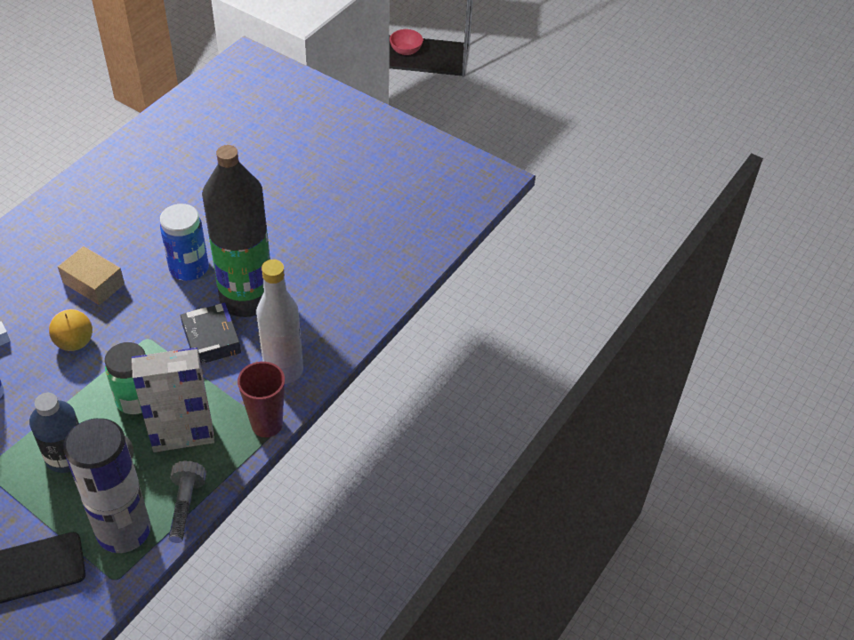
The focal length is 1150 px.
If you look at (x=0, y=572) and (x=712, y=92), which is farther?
(x=712, y=92)

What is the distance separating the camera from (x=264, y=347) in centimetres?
168.5

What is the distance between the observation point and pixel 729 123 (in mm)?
3440

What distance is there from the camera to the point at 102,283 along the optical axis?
180.8 cm

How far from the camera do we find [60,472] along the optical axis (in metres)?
1.63

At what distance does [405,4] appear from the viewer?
12.365 feet

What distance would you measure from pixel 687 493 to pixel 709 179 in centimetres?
106.4

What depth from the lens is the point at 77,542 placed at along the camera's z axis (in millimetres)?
1551

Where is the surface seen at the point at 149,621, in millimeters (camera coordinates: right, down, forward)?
(-576, 625, 2376)

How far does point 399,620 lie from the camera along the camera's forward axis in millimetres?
1254

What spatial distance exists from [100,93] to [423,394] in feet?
4.79

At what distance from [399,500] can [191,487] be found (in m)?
1.04

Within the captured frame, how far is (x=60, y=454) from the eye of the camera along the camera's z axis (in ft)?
5.23

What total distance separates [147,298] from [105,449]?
48.8 centimetres

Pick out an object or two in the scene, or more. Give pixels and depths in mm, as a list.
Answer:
- cup (265, 408): 1610 mm

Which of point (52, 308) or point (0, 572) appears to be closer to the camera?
point (0, 572)

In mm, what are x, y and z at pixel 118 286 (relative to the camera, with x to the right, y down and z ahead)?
(-496, -54, 1848)
